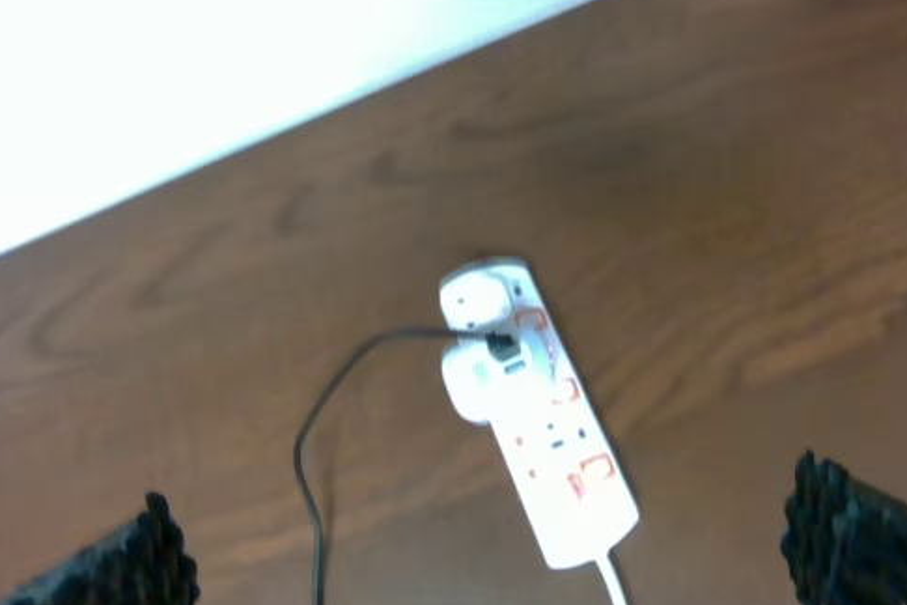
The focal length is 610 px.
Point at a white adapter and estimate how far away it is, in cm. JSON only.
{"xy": [516, 387], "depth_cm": 38.2}
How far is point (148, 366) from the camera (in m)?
0.496
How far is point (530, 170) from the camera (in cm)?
49.1
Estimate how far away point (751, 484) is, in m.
0.392
